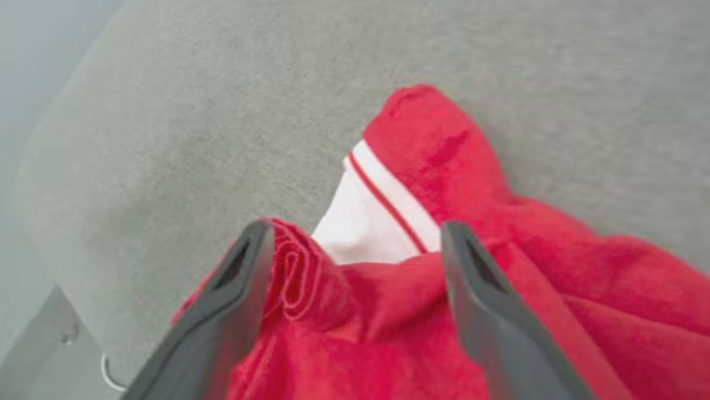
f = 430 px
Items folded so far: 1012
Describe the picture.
Two dark gripper fingers reach toward a crumpled red cloth with a white band, which lies against a gray surface.
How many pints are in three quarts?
There are six pints in three quarts.
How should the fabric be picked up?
Pinch a raised fold gently between the fingers and lift it slowly so it doesn't slip or snag.
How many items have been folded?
1012 items
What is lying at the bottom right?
It is a crumpled piece of soft fabric, mostly red.
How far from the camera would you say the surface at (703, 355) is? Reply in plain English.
The camera sees the surface at (703, 355) at a depth of 132 millimeters.
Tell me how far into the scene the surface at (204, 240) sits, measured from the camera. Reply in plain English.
The camera is separated from the surface at (204, 240) by 265 millimeters.
